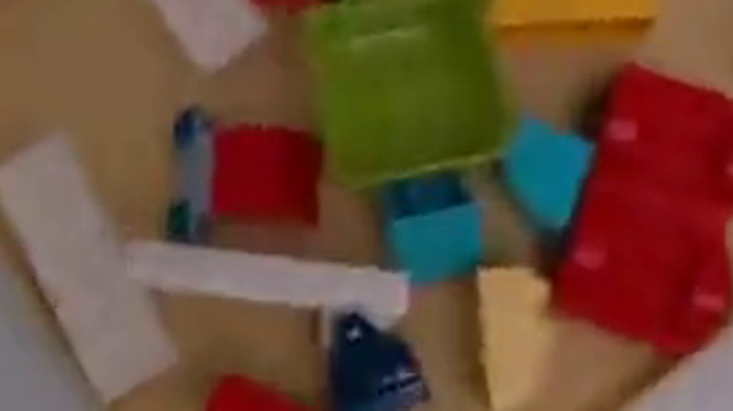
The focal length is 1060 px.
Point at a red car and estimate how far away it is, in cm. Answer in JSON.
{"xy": [655, 214], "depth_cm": 37.5}
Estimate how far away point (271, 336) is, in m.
0.392
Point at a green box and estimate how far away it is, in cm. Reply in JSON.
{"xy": [409, 93], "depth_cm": 38.3}
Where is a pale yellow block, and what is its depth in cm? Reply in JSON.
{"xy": [517, 336], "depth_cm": 36.2}
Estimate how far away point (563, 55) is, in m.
0.418
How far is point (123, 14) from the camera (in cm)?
43.4
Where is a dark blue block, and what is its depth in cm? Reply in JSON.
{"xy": [377, 377], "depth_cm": 35.8}
